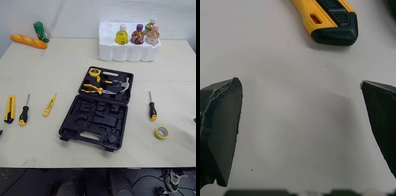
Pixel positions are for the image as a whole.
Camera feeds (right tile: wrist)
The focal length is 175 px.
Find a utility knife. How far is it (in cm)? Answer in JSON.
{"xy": [330, 16], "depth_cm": 12.1}
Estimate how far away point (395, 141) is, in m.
0.068
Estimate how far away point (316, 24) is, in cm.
12.0
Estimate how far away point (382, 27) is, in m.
0.136
